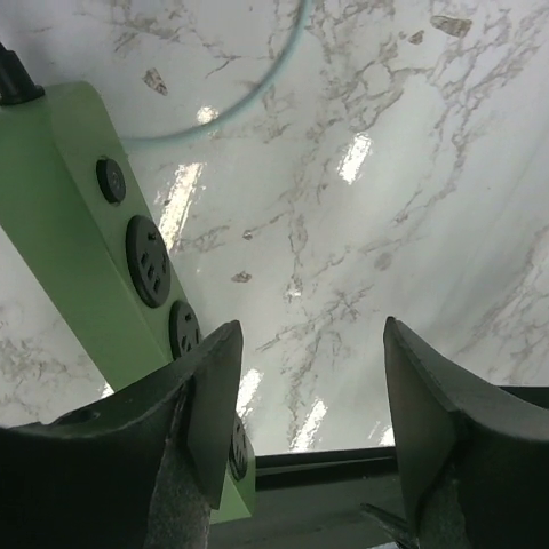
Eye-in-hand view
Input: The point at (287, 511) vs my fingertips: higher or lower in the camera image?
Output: lower
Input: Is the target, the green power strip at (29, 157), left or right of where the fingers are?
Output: left
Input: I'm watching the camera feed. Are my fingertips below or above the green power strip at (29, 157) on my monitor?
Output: below
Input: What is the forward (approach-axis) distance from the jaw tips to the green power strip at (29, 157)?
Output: around 25 mm
